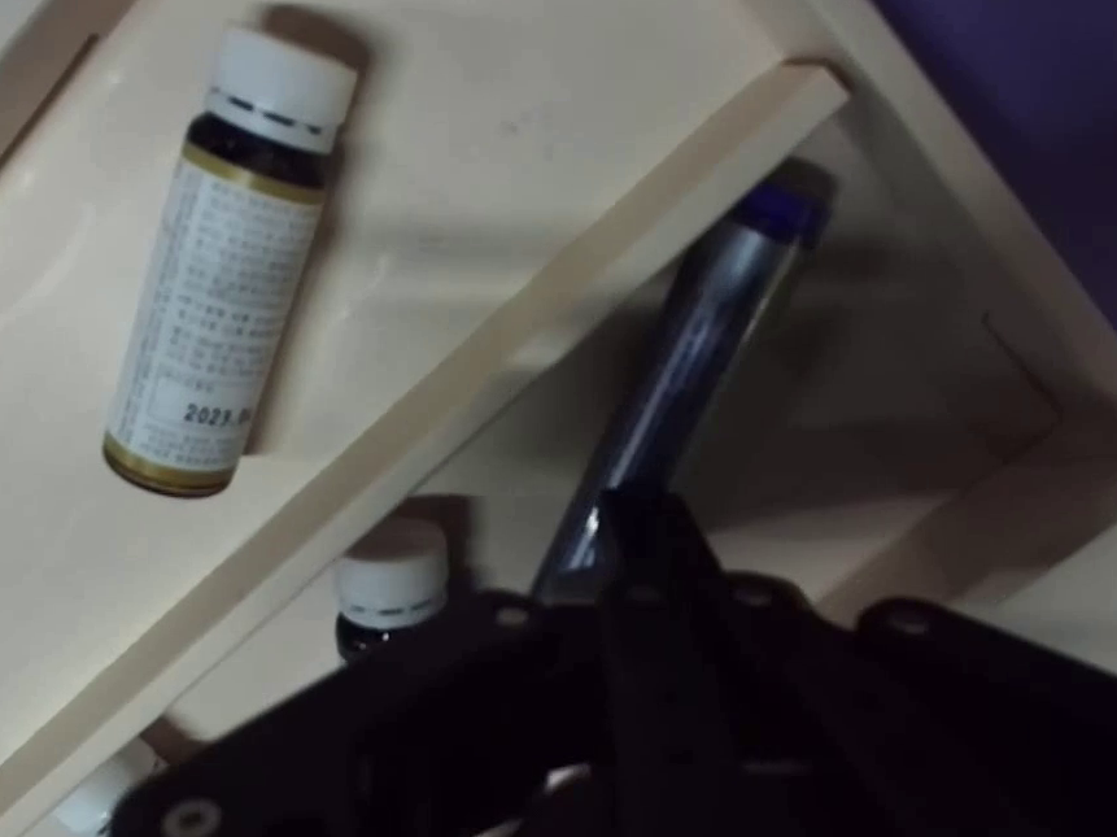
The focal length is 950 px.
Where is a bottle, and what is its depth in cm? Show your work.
Position in the image: (247, 188)
Edges: (159, 490), (290, 45)
Apparent size = √((290 − 159)² + (490 − 45)²) = 464 px
True size ≈ 7.6 cm
Distance = focal length × true size / apparent size = 950 × 7.6 / 464 = 15.6 cm
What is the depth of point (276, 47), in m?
0.143
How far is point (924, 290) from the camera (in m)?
0.174
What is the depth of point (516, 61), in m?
0.161
